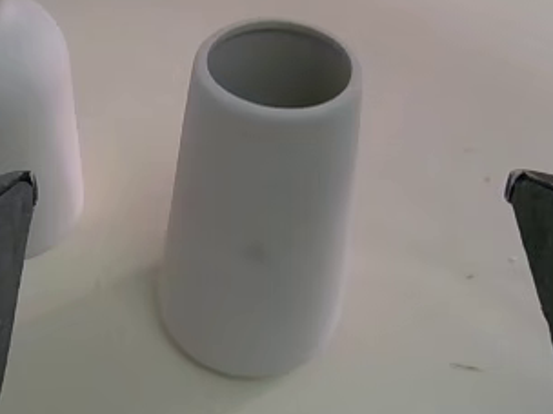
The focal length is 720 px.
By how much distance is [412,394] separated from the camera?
31.1cm

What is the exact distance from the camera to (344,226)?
27.2cm

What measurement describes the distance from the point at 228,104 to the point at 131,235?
0.15 meters

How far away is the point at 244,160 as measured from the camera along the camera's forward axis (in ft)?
0.76

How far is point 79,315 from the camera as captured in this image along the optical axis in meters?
0.32

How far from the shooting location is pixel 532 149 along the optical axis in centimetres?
42.3

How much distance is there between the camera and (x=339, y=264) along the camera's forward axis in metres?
0.29

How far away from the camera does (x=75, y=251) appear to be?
34.1cm

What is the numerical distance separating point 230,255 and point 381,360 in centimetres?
10.0

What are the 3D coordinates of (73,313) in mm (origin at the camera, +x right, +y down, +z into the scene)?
(-91, 48, 318)

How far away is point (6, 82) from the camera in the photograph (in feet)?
0.89

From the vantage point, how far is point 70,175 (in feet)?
1.08

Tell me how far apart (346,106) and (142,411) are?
152 mm

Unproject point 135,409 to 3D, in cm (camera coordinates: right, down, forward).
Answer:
(-5.7, 8.2, 29.2)

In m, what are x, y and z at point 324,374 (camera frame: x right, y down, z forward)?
(0.019, 0.070, 0.313)

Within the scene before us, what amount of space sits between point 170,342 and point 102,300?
37 mm
